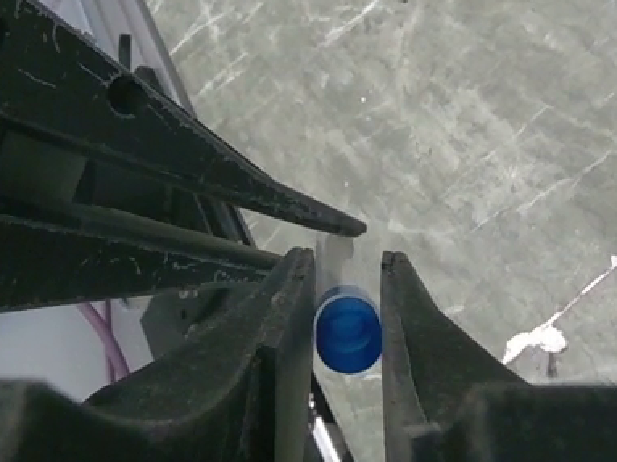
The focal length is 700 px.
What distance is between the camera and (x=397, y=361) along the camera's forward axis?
3.42 inches

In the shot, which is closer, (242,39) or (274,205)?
(274,205)

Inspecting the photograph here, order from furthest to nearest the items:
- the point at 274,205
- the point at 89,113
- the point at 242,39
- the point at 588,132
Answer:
the point at 242,39 → the point at 588,132 → the point at 274,205 → the point at 89,113

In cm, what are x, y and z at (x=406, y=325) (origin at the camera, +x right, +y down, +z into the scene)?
(1.4, 1.3, 9.8)

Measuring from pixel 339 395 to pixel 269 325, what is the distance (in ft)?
0.897

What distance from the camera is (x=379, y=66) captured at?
0.348 metres

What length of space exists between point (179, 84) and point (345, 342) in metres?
0.406

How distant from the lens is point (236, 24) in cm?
45.1

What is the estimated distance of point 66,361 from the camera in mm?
601

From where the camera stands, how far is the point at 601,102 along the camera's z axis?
0.255 meters

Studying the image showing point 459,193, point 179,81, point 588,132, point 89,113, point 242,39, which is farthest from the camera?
point 179,81

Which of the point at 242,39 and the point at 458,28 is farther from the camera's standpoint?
the point at 242,39

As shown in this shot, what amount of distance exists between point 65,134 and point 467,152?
208 mm

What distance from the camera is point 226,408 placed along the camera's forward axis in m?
0.068

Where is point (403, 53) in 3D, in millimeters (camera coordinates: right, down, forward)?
(47, -87, 335)

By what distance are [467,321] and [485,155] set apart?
2.84 inches

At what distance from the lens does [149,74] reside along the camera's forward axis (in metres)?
0.512

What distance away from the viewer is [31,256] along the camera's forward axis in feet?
0.440

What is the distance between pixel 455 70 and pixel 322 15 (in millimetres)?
105

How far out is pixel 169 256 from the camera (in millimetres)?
157

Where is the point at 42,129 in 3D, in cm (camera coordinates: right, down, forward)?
(-4.7, -1.8, 12.8)

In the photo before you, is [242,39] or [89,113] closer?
[89,113]

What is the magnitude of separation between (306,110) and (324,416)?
6.51 inches
